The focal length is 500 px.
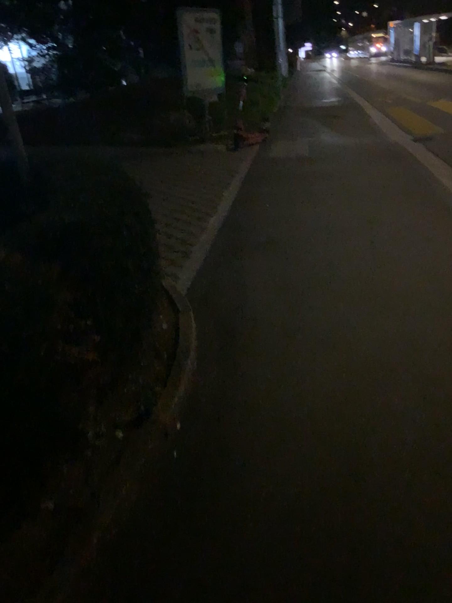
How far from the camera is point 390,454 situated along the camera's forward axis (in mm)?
1963

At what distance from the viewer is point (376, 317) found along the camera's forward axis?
3.00 m

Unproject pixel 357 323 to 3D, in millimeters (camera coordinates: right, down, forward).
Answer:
(785, 164, 2967)

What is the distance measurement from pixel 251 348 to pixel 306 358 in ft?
1.00

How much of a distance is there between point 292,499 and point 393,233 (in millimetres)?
3100

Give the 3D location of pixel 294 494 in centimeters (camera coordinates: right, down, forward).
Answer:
(25, 72, 182)

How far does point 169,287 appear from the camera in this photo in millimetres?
3549

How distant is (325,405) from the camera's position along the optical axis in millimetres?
2273

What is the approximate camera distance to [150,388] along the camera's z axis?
236cm

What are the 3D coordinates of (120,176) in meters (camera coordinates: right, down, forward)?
(-0.57, -0.64, 2.71)

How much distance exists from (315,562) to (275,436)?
602mm

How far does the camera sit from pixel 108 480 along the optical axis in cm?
182

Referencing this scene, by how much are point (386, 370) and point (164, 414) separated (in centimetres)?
112

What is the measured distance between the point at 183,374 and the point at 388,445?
1.02m

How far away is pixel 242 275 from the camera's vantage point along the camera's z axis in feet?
12.2

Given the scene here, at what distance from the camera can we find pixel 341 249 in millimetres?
4082

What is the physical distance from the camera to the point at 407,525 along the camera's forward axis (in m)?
1.66
